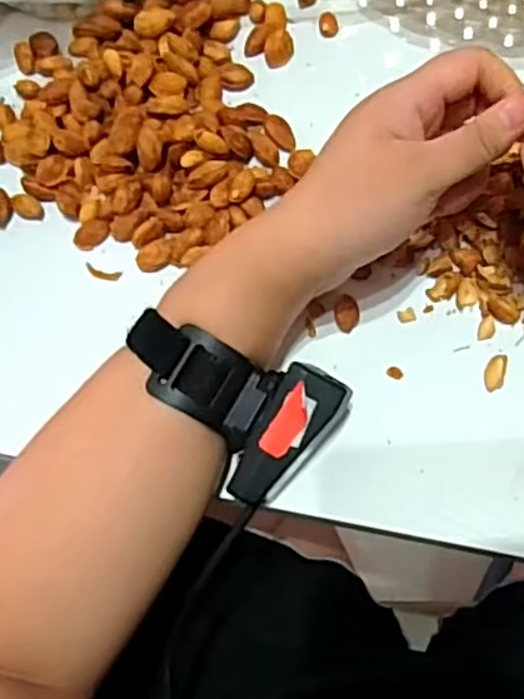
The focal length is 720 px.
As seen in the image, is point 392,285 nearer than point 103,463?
No

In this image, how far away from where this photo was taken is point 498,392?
373mm

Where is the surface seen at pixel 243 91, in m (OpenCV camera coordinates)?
(-0.011, -0.166, 0.470)

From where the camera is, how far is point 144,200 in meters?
0.43

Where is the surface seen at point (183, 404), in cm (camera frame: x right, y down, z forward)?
(-3.3, 2.4, 32.8)

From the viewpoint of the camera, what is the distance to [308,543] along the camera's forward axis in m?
0.56

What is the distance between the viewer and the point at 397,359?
1.276 ft

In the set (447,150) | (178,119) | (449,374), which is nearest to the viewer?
(447,150)

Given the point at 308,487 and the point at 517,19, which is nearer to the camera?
the point at 308,487

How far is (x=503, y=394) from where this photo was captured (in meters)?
0.37

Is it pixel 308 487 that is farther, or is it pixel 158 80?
pixel 158 80

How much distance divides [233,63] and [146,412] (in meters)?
0.26

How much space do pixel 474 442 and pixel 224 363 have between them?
0.456ft

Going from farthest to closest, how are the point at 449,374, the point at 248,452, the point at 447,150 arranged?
1. the point at 449,374
2. the point at 248,452
3. the point at 447,150

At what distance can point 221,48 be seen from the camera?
47.7 centimetres

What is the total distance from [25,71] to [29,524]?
1.016 ft

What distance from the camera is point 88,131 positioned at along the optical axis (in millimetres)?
442

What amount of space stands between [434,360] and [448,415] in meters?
0.03

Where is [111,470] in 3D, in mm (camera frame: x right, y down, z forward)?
(-63, 52, 325)

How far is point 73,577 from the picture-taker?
321 mm

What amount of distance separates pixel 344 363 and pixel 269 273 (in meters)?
0.09

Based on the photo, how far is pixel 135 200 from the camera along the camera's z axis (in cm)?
43.3

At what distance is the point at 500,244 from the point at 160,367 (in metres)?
0.20
